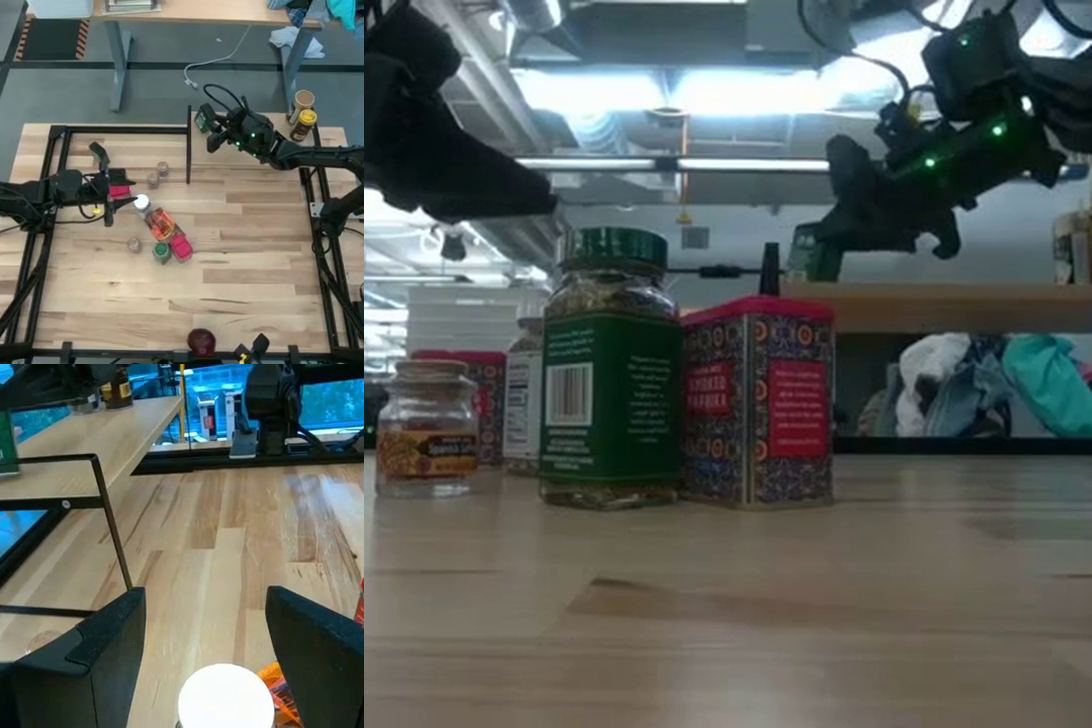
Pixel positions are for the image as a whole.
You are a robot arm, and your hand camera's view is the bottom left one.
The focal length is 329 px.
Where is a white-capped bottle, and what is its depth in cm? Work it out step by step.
Location: (226, 696)
Endpoints: (179, 695), (271, 695)
Size in the image = 271 − 179 = 92 px
Physical size ≈ 4.3 cm
Distance = focal length × physical size / size in the image = 329 × 4.3 / 92 = 15.4 cm
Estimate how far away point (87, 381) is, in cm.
30.3
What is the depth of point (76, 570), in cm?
44.0
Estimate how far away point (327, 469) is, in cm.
59.8
